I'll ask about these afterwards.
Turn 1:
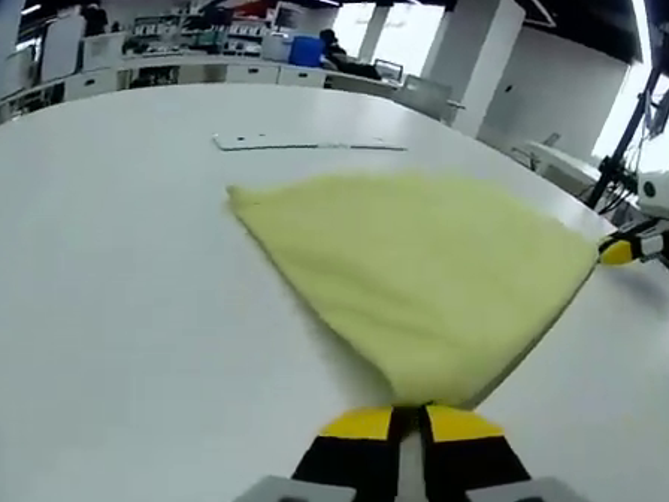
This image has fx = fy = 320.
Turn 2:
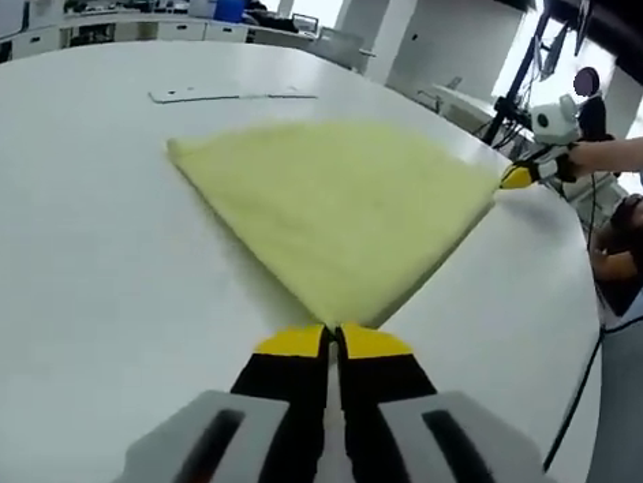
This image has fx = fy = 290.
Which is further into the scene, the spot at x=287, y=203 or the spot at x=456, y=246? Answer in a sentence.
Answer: The spot at x=456, y=246, it's more distant.
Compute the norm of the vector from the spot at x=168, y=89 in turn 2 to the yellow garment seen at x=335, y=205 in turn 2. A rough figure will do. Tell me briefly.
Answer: Approximately 316 millimetres.
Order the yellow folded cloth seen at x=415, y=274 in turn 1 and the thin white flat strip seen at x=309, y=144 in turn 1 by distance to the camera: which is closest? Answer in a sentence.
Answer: That would be the yellow folded cloth.
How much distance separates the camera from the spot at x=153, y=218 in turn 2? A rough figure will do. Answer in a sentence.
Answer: I'd estimate 164 millimetres.
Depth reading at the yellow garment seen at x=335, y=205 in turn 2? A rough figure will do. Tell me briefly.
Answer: Roughly 216 millimetres from the viewpoint.
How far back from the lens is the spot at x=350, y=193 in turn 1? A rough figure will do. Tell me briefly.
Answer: Around 274 millimetres.
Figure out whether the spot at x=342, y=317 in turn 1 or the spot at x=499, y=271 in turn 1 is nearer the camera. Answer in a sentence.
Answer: The closer one is the spot at x=342, y=317 in turn 1.
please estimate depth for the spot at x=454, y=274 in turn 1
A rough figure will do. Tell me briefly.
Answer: 213 millimetres.
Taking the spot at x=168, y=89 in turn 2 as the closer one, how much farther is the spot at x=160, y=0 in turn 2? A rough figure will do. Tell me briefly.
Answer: Approximately 3087 millimetres.
